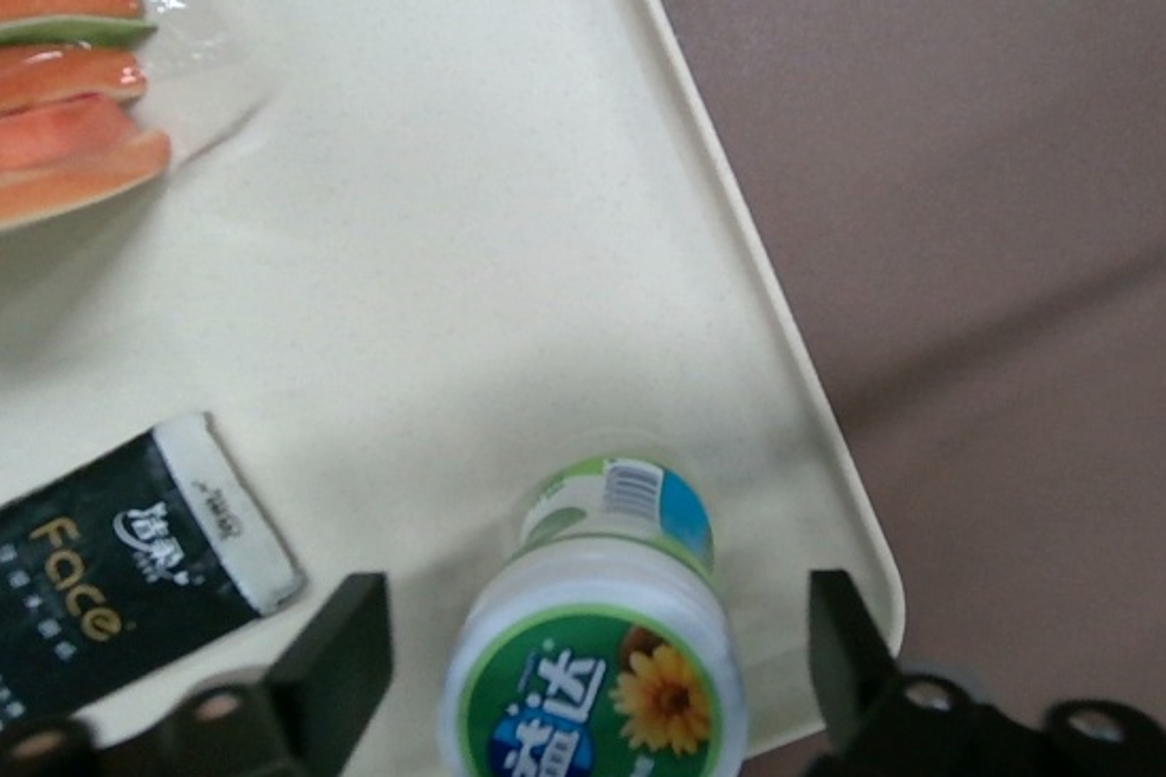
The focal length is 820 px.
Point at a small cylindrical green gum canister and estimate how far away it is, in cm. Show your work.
Location: (597, 657)
Opposite edges: (461, 635), (731, 635)
Span in pixels = 731 - 461 = 270 px
Real span ≈ 4.8 cm
Depth = focal length * real span / span in pixels = 820 * 4.8 / 270 = 14.6 cm
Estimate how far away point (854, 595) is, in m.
0.13
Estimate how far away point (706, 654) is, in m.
0.14
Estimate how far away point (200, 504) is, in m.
0.20
